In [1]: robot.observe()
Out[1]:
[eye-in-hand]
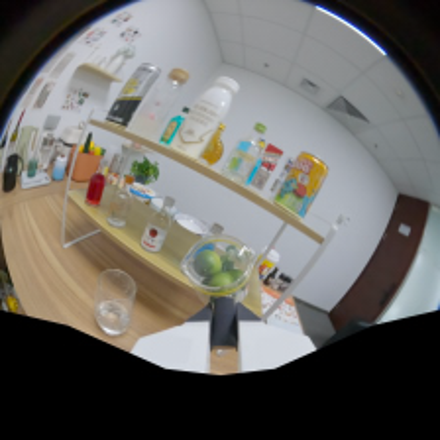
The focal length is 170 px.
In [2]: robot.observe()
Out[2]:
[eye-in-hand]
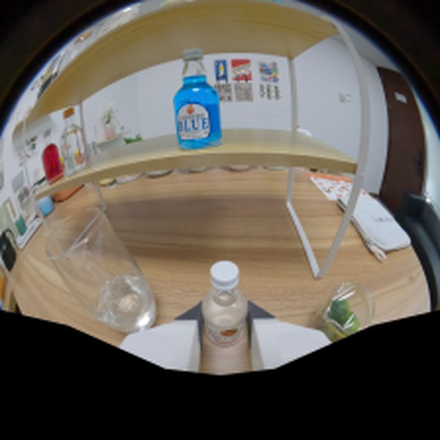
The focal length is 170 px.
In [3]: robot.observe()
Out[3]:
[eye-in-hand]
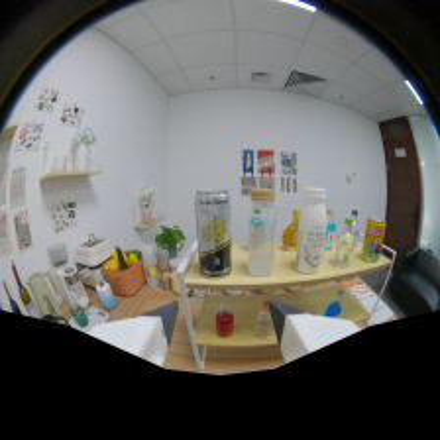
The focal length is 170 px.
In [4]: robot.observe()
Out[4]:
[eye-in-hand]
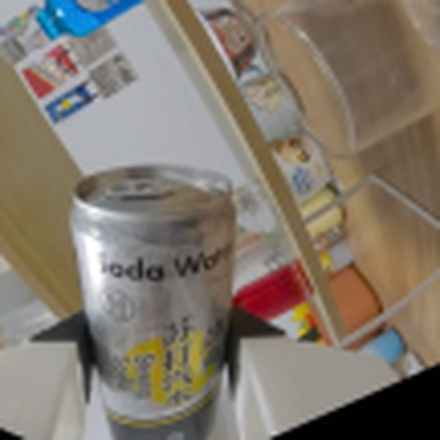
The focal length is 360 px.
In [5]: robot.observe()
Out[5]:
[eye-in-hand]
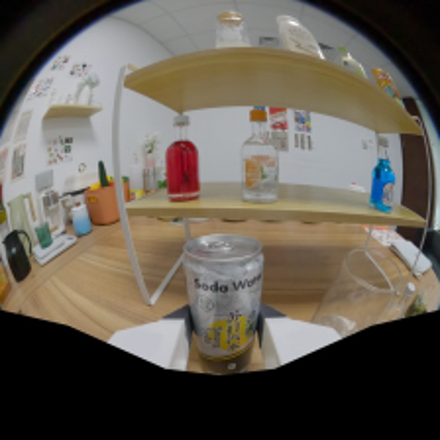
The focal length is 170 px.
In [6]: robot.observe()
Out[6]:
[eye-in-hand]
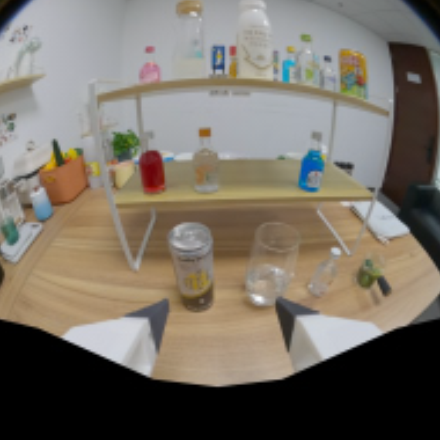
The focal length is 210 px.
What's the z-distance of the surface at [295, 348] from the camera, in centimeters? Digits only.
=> 9.1
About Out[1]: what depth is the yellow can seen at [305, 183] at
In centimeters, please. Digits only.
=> 21.0
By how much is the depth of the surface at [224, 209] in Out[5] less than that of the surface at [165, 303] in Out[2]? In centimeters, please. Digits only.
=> 3.0
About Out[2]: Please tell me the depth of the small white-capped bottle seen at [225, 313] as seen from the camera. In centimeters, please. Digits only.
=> 10.4
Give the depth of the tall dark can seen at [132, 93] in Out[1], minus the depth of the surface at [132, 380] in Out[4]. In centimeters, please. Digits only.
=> 9.9
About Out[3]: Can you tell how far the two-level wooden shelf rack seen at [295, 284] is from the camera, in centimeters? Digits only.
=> 25.1
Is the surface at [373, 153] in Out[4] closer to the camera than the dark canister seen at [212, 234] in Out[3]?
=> No
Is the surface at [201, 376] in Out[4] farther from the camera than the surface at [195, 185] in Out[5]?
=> No
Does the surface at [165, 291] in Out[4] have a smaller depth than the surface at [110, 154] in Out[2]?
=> Yes
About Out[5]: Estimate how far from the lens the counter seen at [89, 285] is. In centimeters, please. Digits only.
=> 24.9
